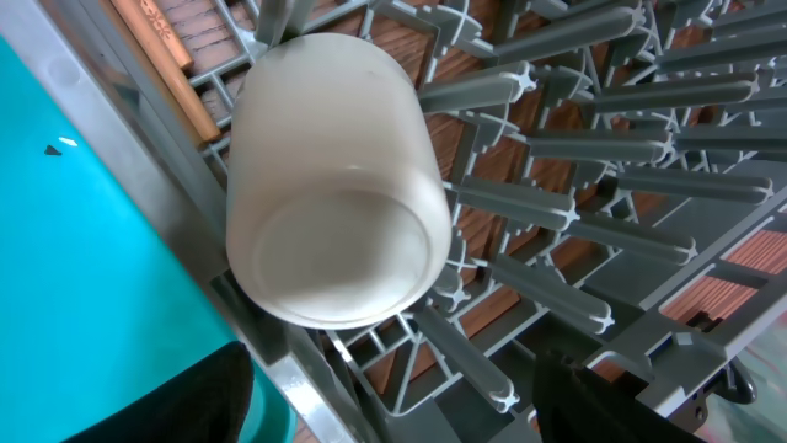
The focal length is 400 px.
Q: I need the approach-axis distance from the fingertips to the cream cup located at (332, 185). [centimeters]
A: 1.4 centimeters
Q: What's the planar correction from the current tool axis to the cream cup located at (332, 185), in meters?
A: left: 0.013 meters, up: 0.040 meters
